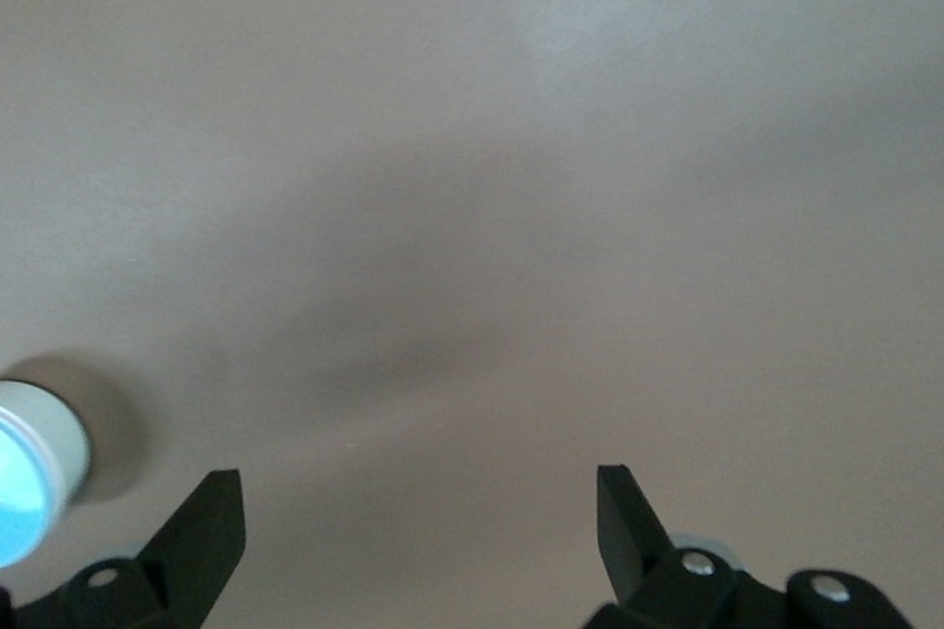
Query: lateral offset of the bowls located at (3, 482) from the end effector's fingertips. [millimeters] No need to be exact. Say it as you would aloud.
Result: left: two hundred ninety-four millimetres
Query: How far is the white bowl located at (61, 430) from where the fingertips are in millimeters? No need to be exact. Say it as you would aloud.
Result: three hundred sixty millimetres
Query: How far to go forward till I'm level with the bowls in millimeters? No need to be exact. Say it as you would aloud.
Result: two hundred twenty-seven millimetres
